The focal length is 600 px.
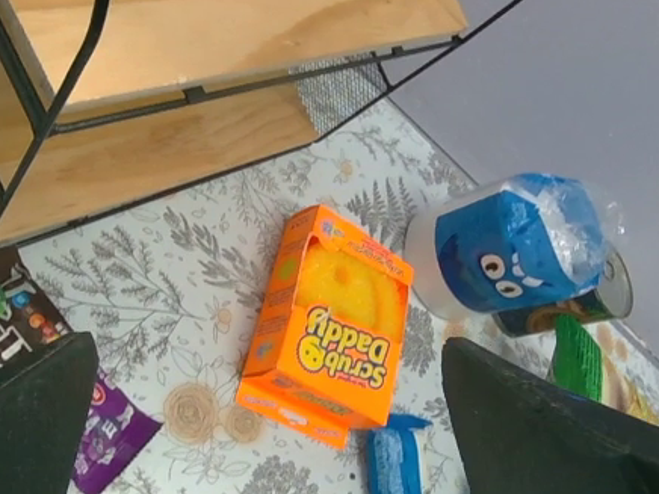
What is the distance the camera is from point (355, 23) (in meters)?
0.315

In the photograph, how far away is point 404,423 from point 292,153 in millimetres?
234

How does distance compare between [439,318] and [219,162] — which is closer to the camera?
[219,162]

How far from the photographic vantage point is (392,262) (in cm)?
47.5

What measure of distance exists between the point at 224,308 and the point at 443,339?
235mm

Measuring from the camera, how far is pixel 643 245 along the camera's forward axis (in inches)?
27.89

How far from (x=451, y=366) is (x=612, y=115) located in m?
0.516

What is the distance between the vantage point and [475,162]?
0.672 meters

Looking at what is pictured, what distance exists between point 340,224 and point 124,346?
0.600 ft

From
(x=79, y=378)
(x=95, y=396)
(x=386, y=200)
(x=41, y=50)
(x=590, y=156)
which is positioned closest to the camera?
(x=79, y=378)

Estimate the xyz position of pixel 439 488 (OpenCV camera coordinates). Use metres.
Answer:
(0.092, 0.203, 0.497)

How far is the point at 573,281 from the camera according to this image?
474 mm

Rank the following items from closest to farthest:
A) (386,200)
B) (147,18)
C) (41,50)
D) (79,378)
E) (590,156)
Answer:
1. (79,378)
2. (41,50)
3. (147,18)
4. (386,200)
5. (590,156)

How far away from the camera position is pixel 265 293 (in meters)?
0.432

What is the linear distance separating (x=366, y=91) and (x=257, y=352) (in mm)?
300

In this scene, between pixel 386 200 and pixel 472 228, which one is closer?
pixel 472 228

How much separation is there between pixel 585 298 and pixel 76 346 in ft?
1.652

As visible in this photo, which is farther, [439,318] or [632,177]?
[632,177]

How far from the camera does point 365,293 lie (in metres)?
0.451

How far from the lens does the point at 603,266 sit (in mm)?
520

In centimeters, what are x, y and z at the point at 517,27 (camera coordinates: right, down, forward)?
(16.1, -18.9, 53.8)

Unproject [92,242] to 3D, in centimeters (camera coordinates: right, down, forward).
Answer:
(-14.8, -0.3, 36.0)

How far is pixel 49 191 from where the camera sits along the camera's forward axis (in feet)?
1.109
